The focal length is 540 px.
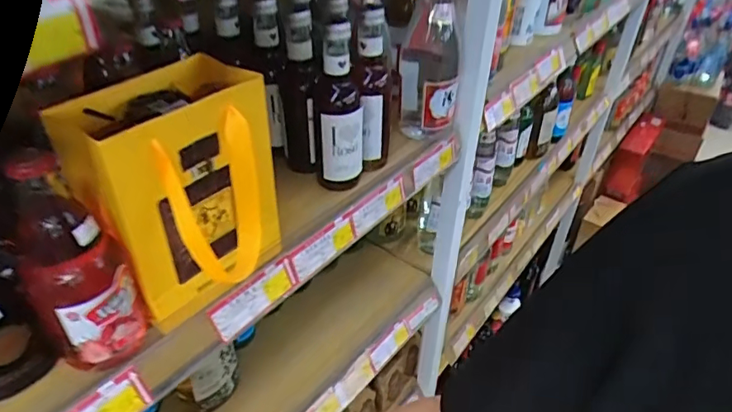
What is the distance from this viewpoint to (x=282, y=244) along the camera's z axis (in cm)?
52.3

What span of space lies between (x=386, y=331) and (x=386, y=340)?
0.020 m

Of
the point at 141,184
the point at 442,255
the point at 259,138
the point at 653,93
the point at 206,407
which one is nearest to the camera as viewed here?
the point at 141,184

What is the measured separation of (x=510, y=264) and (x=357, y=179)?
0.824m

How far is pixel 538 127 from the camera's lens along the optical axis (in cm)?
118.8

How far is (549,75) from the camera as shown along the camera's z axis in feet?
3.127

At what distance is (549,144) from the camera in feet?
4.146

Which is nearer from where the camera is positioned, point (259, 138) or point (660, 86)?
point (259, 138)

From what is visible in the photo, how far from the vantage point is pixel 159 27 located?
1.795 feet

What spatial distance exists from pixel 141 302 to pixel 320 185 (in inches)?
9.45

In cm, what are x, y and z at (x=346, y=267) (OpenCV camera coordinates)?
(-3.3, 10.3, 90.7)

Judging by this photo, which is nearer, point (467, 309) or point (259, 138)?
point (259, 138)

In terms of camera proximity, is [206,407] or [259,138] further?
[206,407]

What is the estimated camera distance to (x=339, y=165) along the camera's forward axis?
58.4 centimetres

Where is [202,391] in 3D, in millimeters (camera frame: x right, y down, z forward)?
(-208, 236, 682)

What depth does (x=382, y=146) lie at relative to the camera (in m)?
0.633

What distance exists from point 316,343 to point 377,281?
6.20 inches

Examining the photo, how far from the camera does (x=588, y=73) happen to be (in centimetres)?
158.5

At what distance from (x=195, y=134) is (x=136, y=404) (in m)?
0.221

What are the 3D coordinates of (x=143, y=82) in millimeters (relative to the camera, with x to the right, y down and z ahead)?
(-175, -97, 419)

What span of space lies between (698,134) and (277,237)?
2489 mm

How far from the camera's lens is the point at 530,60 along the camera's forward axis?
1069mm

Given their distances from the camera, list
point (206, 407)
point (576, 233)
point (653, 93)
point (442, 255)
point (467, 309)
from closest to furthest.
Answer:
1. point (206, 407)
2. point (442, 255)
3. point (467, 309)
4. point (576, 233)
5. point (653, 93)
